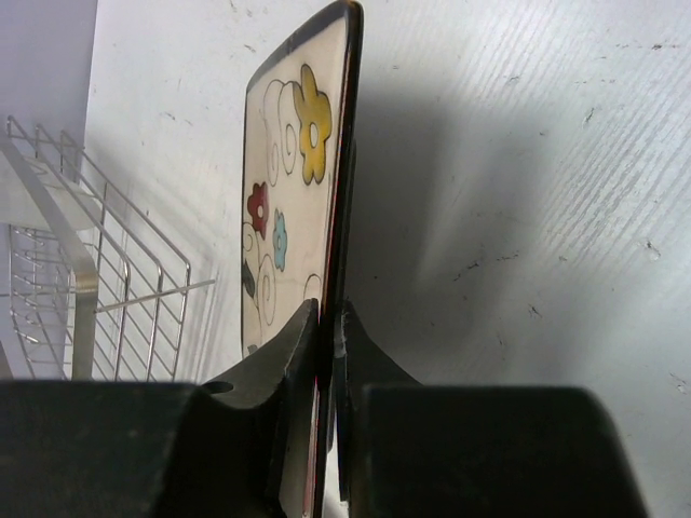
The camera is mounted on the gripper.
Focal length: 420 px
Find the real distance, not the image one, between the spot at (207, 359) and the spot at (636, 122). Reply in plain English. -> Taking depth into account, the spot at (207, 359) and the spot at (636, 122) are 36 centimeters apart.
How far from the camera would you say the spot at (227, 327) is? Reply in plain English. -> From the lens, the spot at (227, 327) is about 37 centimeters away.
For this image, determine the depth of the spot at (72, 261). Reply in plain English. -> The estimated depth of the spot at (72, 261) from the camera is 28 centimeters.
